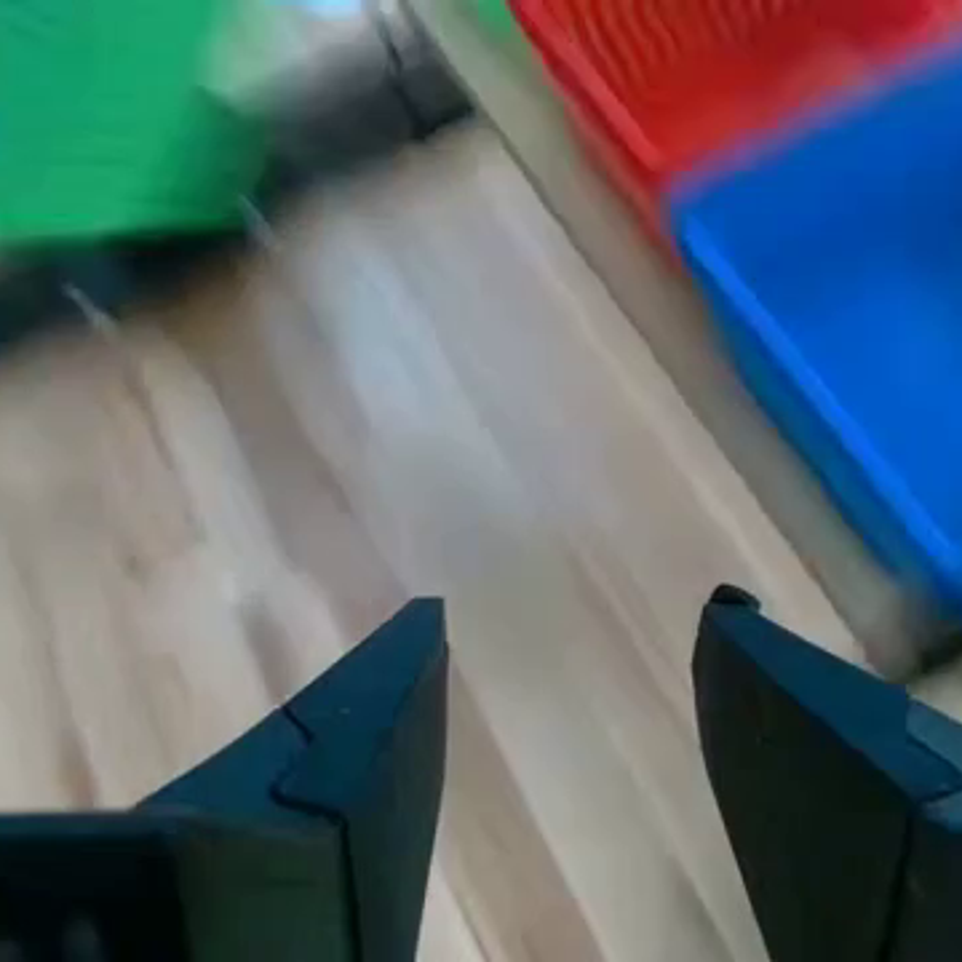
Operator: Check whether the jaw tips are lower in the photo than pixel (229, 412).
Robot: Yes
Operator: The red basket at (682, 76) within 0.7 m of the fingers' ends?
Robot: Yes
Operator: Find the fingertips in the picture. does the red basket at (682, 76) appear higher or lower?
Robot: Higher
